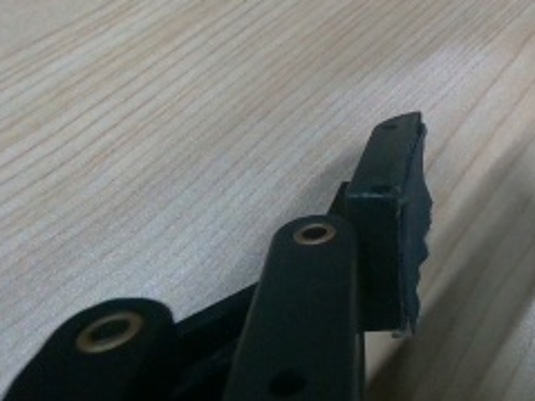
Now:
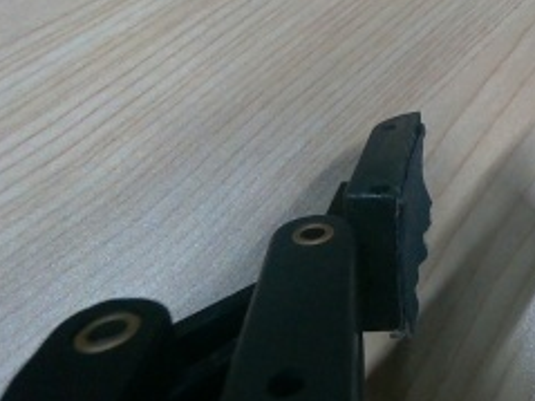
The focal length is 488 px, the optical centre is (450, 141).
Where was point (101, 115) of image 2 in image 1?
[102, 126]
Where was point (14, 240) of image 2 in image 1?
[14, 253]
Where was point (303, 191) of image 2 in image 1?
[303, 202]
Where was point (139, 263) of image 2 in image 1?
[139, 275]
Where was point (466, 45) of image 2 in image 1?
[468, 54]
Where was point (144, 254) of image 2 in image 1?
[143, 266]
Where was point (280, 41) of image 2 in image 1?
[281, 50]
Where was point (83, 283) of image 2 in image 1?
[83, 296]
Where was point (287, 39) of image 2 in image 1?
[288, 48]
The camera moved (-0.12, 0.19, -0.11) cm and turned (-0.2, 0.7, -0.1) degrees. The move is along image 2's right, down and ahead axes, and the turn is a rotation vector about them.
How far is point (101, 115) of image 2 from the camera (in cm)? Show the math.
Same point in image 1: (102, 126)
Lens distortion: small
With the camera's turn undone = (102, 126) rotated by (0.2, -0.7, 0.1) degrees = (93, 124)
Parallax in y = 124 - 115 = 9 px, too small to triangulate
Depth ≈ 10.9 cm
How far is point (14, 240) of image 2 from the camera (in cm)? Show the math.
Same point in image 1: (14, 253)
Lens distortion: small
With the camera's turn undone = (14, 253) rotated by (0.2, -0.7, 0.1) degrees = (3, 252)
Parallax in y = 252 - 240 = 12 px
Pixels from centre = 252 - 141 = 111 px
Depth = (focal length × move down - pixels from centre × move ahead) / parallax = (488 × 0.19 - 111 × (-0.11)) / 12 = (92.72 - (-12.21)) / 12 = 104.93 / 12 = 8.7 cm
